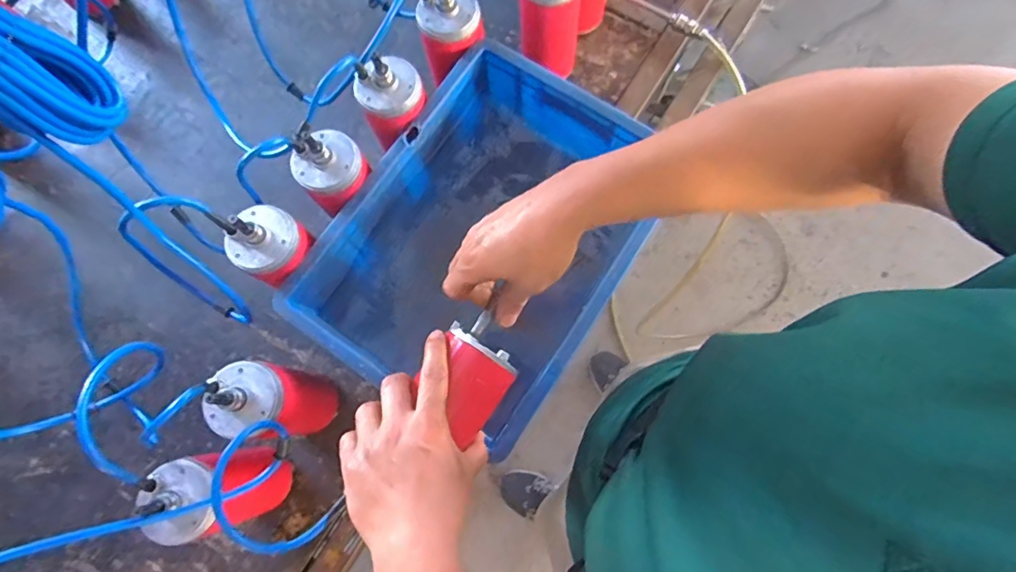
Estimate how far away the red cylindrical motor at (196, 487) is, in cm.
55.4
